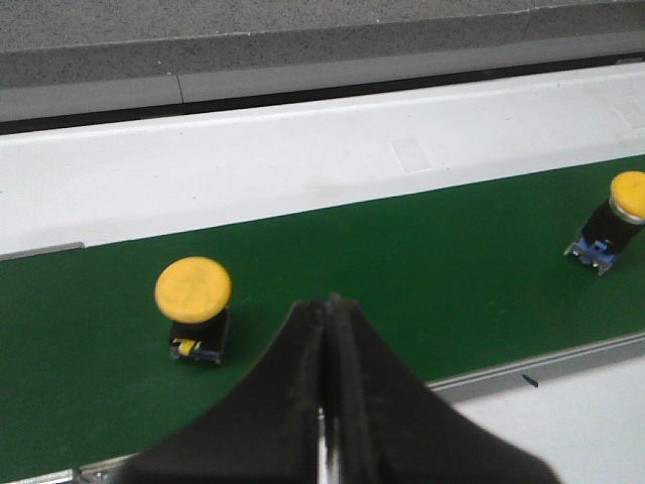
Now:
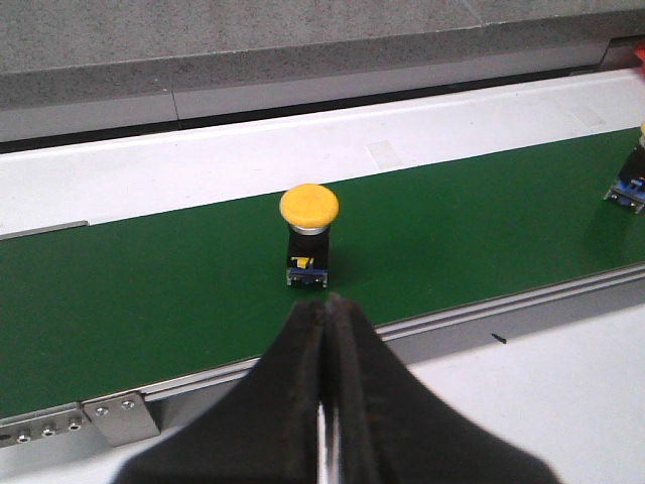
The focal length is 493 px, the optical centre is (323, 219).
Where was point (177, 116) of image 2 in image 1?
[182, 99]
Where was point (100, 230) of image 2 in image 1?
[96, 254]
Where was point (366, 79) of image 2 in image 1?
[394, 63]
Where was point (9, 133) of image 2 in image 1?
out of view
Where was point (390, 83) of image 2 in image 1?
[420, 68]
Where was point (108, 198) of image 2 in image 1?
[106, 196]
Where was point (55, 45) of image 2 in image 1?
[45, 18]
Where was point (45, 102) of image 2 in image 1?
[34, 83]
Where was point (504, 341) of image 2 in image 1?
[535, 387]
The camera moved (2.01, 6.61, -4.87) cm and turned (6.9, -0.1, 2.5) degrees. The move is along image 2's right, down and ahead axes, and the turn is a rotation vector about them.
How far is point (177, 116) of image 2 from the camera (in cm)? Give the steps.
Same point in image 1: (182, 99)
Lens distortion: small
Without the rotation = (182, 99) rotated by (-6.9, 0.1, -2.5) degrees = (182, 166)
Shift in y = 166 - 116 = 50 px
Pixels from centre = 166 - 219 = -53 px
Depth = (focal length * move down - pixels from centre * move ahead) / shift = (493 * 6.61 - (-53) * (-4.87)) / 50 = (3258.73 - 258.11) / 50 = 3000.62 / 50 = 60.0 cm
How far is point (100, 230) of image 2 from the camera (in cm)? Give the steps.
Same point in image 1: (96, 254)
Lens distortion: small
Without the rotation = (96, 254) rotated by (-6.9, 0.1, -2.5) degrees = (96, 325)
Shift in y = 325 - 230 = 95 px
Pixels from centre = 325 - 219 = 106 px
Depth = (focal length * move down - pixels from centre * move ahead) / shift = (493 * 6.61 - 106 * (-4.87)) / 95 = (3258.73 - (-516.22)) / 95 = 3774.95 / 95 = 39.7 cm
